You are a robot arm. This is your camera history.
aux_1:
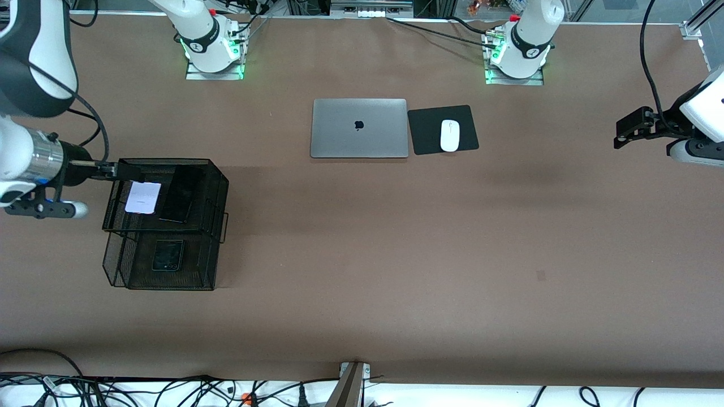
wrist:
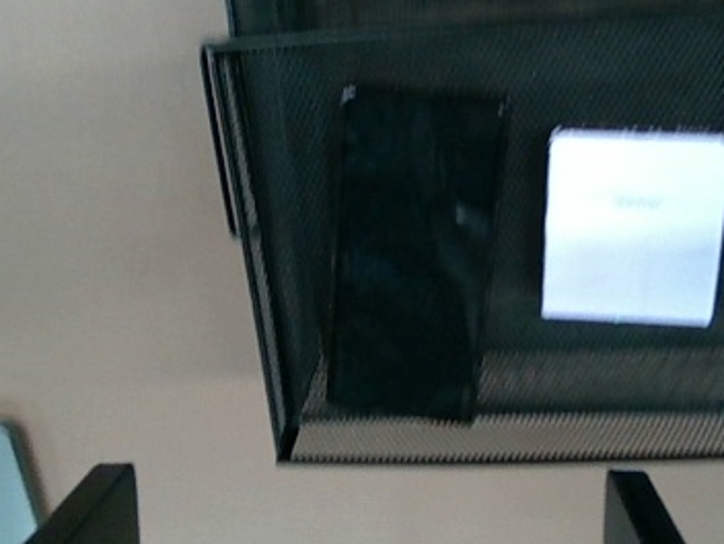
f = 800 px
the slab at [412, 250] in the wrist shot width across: 7 centimetres.
